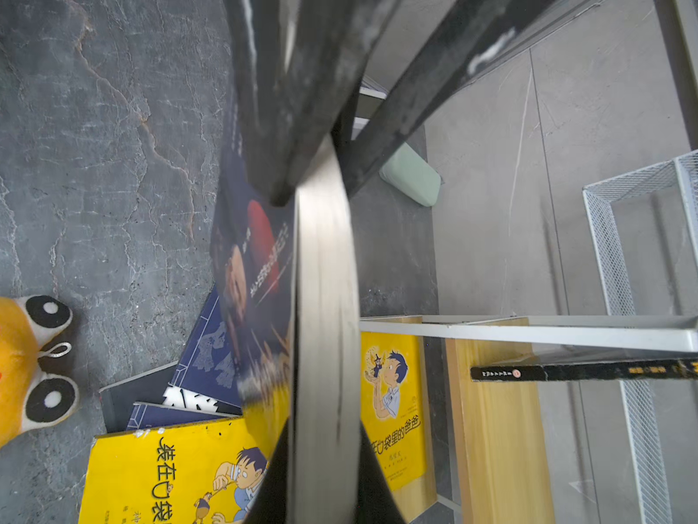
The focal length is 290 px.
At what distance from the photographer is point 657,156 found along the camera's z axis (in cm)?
47.4

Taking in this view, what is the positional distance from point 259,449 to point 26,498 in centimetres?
19.2

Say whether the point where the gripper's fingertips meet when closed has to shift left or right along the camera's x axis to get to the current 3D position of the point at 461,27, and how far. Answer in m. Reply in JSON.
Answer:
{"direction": "right", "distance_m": 0.028}

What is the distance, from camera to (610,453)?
0.476 metres

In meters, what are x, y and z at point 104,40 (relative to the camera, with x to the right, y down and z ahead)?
(-0.271, -0.229, 0.303)

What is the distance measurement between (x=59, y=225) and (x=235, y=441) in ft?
0.865

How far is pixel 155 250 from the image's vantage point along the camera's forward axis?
0.309 m

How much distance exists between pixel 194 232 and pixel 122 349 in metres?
0.137

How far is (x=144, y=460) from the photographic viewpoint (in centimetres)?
24.9

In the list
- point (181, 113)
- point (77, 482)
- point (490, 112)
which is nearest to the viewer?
point (77, 482)

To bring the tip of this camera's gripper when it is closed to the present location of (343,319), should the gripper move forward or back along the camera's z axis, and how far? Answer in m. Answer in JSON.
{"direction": "back", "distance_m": 0.025}

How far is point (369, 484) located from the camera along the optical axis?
0.220ft

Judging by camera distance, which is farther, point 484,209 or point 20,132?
point 484,209

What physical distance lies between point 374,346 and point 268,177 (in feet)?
1.320

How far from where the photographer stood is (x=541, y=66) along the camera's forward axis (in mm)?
600

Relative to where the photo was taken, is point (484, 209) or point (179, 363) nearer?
point (179, 363)

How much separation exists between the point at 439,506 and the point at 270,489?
67.1cm

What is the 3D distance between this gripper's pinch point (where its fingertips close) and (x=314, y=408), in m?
0.040

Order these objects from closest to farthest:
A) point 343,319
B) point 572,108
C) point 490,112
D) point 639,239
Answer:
point 343,319 → point 639,239 → point 572,108 → point 490,112

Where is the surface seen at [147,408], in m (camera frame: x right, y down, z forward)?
(-0.193, 0.131, 0.266)

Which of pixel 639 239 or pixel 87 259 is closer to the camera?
pixel 87 259

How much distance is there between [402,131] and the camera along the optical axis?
7.0 centimetres

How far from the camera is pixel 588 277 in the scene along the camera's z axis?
1.690 ft

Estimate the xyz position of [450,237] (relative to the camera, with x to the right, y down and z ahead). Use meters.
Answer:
(0.228, -0.051, 0.692)

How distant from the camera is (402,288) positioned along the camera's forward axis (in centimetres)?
59.0

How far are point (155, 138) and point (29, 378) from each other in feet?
0.820

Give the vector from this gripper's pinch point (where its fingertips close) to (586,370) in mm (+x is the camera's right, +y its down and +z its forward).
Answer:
(192, 28, 150)
